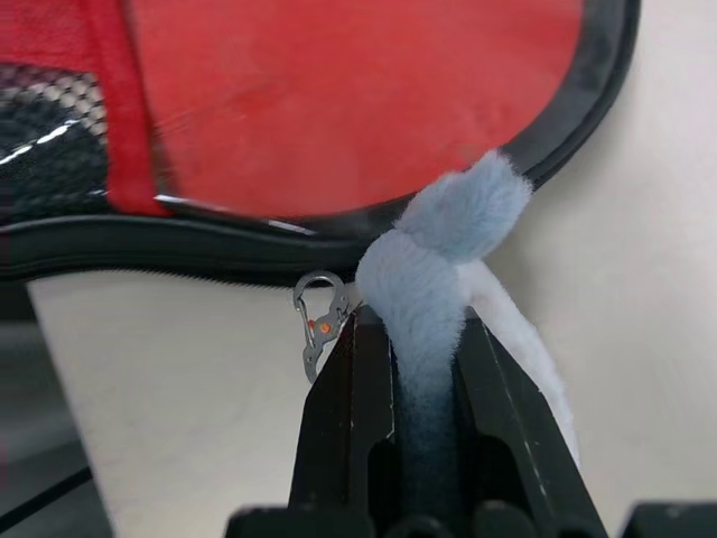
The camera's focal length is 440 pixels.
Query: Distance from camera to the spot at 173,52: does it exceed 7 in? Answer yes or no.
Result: no
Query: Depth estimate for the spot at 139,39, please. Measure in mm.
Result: about 144 mm
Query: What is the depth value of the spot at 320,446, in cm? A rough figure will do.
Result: about 6 cm
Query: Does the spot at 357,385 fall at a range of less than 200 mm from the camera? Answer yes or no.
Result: yes
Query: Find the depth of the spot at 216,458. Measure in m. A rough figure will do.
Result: about 0.15 m
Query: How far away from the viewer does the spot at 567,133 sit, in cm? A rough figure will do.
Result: about 15 cm
